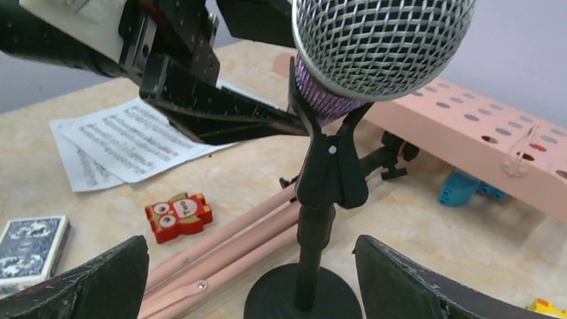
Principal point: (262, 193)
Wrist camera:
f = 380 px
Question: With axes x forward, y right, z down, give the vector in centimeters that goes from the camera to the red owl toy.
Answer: (42.9, -9.5, 2.6)

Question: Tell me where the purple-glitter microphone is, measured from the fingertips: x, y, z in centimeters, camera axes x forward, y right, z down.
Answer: (-5.1, 3.4, -6.3)

